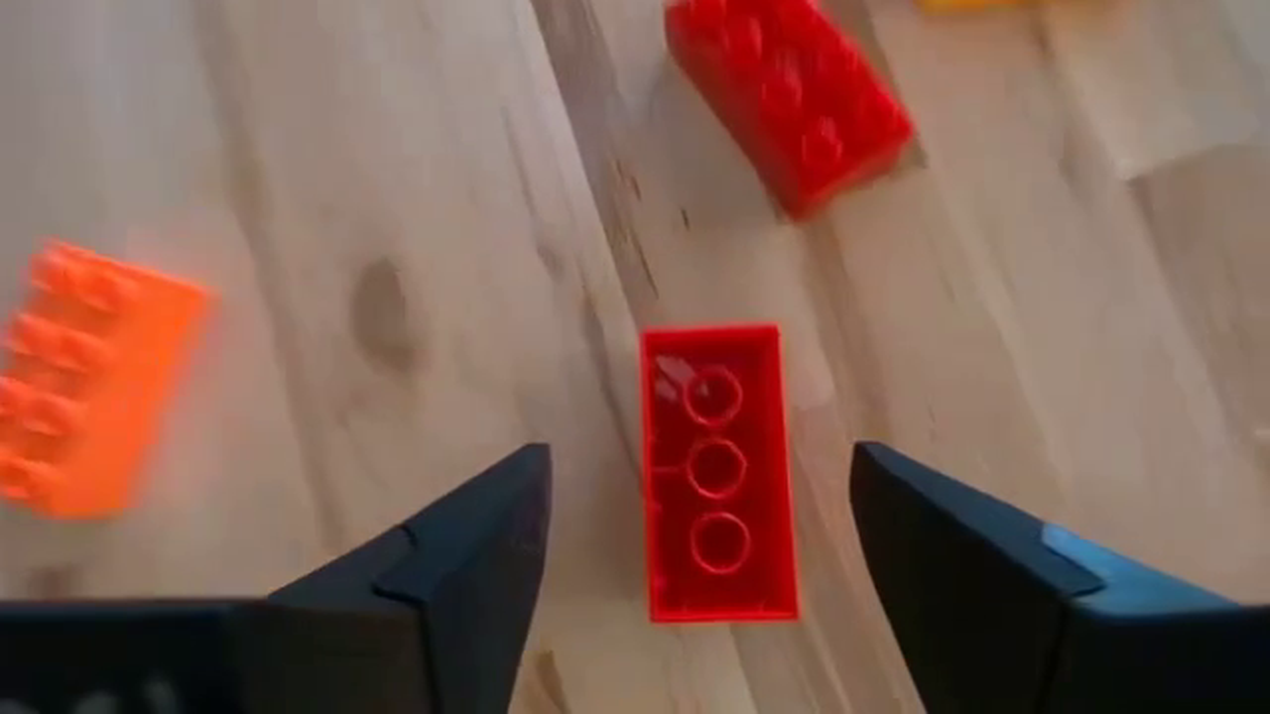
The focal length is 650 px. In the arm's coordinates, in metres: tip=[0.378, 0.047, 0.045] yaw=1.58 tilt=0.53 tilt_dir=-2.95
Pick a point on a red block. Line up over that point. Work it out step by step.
Red block: at (717, 463)
Spot straight below the gripper: (712, 468)
Gap right in the picture ≈ 0.001 m
Gap up in the picture ≈ 0.002 m
Picture right, in the arm's axes = (cos(yaw), sin(yaw)) = (cos(1.58), sin(1.58)) = (-0.009, 1.000)
Picture up, in the arm's axes = (-sin(yaw), cos(yaw)) = (-1.000, -0.009)
Move = gap right * picture right + gap up * picture up = 0.001 * (-0.009, 1.000) + 0.002 * (-1.000, -0.009) = (-0.002, 0.001) m
New position = tip + move = (0.378, 0.047) + (-0.002, 0.001) = (0.376, 0.048) m
Length of the move = sqrt((-0.002)^2 + 0.001^2) = 0.002 m
Already lined up (within 0.02 m)? 0.002 < 0.02, so yes
